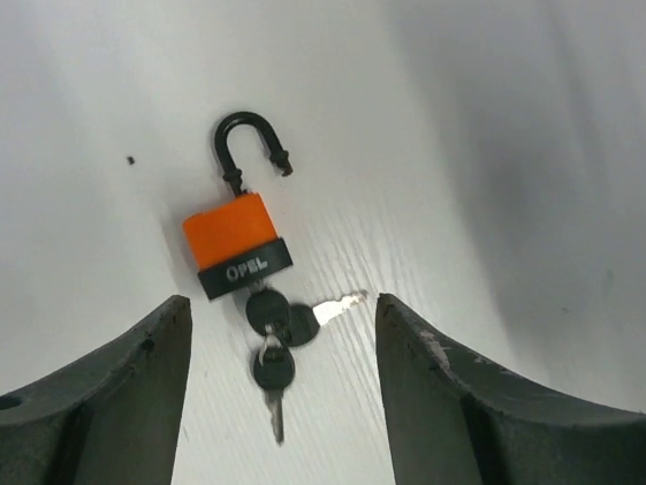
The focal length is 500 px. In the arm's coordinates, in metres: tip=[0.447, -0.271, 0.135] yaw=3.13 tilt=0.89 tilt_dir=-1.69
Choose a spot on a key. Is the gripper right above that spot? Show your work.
Key: pixel (273, 364)
Spot straight below the gripper: (262, 280)
Offset right in the picture ≈ 0.007 m
Offset up in the picture ≈ -0.047 m
Picture right, in the arm's axes = (cos(yaw), sin(yaw)) = (cos(3.13), sin(3.13)) = (-1.000, 0.012)
Picture up, in the arm's axes = (-sin(yaw), cos(yaw)) = (-0.012, -1.000)
Move = offset right × picture right + offset up × picture up = 0.007 × (-1.000, 0.012) + (-0.047) × (-0.012, -1.000) = (-0.006, 0.047) m
Target = tip + move = (0.447, -0.271) + (-0.006, 0.047) = (0.441, -0.224) m
Length of the move = √((-0.006)² + 0.047²) = 0.047 m
Lined up (within 0.02 m)? 0.047 ≥ 0.02, so no
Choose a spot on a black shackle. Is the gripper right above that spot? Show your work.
Black shackle: pixel (240, 119)
Spot straight below the gripper: (262, 280)
Offset right in the picture ≈ -0.010 m
Offset up in the picture ≈ 0.082 m
Picture right, in the arm's axes = (cos(yaw), sin(yaw)) = (cos(3.13), sin(3.13)) = (-1.000, 0.012)
Picture up, in the arm's axes = (-sin(yaw), cos(yaw)) = (-0.012, -1.000)
Move = offset right × picture right + offset up × picture up = -0.010 × (-1.000, 0.012) + 0.082 × (-0.012, -1.000) = (0.009, -0.082) m
Target = tip + move = (0.447, -0.271) + (0.009, -0.082) = (0.456, -0.353) m
Length of the move = √(0.009² + (-0.082)²) = 0.082 m
Lined up (within 0.02 m)? 0.082 ≥ 0.02, so no
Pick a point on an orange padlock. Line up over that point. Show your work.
Orange padlock: pixel (236, 243)
Spot straight below the gripper: (262, 280)
Offset right in the picture ≈ -0.012 m
Offset up in the picture ≈ 0.018 m
Picture right, in the arm's axes = (cos(yaw), sin(yaw)) = (cos(3.13), sin(3.13)) = (-1.000, 0.012)
Picture up, in the arm's axes = (-sin(yaw), cos(yaw)) = (-0.012, -1.000)
Move = offset right × picture right + offset up × picture up = -0.012 × (-1.000, 0.012) + 0.018 × (-0.012, -1.000) = (0.012, -0.018) m
Target = tip + move = (0.447, -0.271) + (0.012, -0.018) = (0.459, -0.289) m
Length of the move = √(0.012² + (-0.018)²) = 0.022 m
Already lined up (within 0.02 m)? 0.022 ≥ 0.02, so no
